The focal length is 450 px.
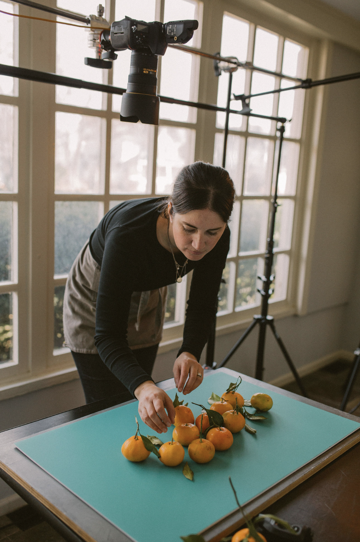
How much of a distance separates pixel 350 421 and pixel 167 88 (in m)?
1.87

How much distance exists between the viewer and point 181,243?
132 centimetres

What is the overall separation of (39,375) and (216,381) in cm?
91

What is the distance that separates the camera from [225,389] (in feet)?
5.07

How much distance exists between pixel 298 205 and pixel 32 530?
8.88 feet

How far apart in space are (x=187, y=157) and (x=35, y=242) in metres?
1.07

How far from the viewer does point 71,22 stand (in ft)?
6.45

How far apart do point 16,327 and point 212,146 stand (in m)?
1.50

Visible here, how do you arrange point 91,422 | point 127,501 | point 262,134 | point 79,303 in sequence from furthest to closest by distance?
point 262,134 → point 79,303 → point 91,422 → point 127,501

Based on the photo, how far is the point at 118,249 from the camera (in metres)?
1.36

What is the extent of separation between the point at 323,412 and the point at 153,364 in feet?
2.32

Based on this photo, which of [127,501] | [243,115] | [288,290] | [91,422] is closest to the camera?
[127,501]

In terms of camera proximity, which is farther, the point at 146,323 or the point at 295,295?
the point at 295,295

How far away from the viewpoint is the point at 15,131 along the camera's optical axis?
1.83 m

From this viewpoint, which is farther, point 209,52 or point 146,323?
point 209,52

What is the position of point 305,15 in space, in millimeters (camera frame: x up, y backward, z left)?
(1639, -2904, -802)

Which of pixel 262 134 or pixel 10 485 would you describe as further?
pixel 262 134

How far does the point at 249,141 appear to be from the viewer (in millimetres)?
3002

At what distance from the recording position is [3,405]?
6.48 feet

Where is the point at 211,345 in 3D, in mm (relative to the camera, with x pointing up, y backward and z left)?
(-372, -2270, -160)

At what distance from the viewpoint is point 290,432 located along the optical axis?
4.21ft

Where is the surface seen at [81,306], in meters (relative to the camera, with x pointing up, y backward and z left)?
(-0.14, -1.73, 0.38)

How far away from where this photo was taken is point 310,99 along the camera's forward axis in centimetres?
331
